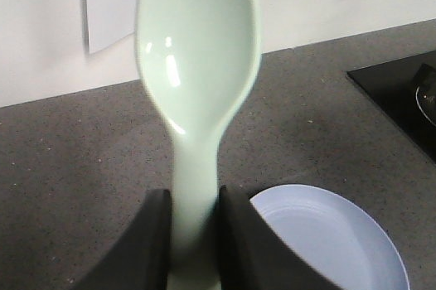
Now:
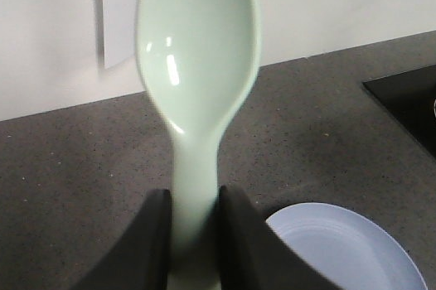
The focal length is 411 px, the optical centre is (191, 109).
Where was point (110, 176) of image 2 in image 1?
[98, 161]
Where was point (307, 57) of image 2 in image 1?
[293, 48]
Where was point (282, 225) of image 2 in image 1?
[265, 206]
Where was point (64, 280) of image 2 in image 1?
[52, 259]
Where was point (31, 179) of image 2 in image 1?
[21, 164]
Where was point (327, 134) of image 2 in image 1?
[310, 121]
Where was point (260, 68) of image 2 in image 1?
hidden
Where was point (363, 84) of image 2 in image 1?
[348, 73]
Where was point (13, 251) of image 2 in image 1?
[3, 232]
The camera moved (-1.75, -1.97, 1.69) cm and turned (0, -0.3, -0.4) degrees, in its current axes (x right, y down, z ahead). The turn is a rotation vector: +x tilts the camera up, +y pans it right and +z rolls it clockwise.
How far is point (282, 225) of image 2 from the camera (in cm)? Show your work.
Same point in image 1: (265, 206)
Lens distortion: small
Without the rotation = (265, 206) rotated by (0, 0.3, 0.4) degrees = (267, 207)
Parallax in y = 207 - 225 = -18 px
Pixels from centre = 207 - 109 = 98 px
Depth = (focal length * move down - pixels from centre * move ahead) / parallax = (411 * (-1.97) - 98 * 1.69) / (-18) = (-809.67 - 165.62) / (-18) = -975.29 / (-18) = 54.2 cm
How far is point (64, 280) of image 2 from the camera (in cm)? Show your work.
Same point in image 1: (52, 259)
Lens distortion: small
Without the rotation = (52, 259) rotated by (0, 0.3, 0.4) degrees = (53, 258)
Parallax in y = 258 - 280 = -22 px
Pixels from centre = 258 - 109 = 149 px
Depth = (focal length * move down - pixels from centre * move ahead) / parallax = (411 * (-1.97) - 149 * 1.69) / (-22) = (-809.67 - 251.81) / (-22) = -1061.48 / (-22) = 48.2 cm
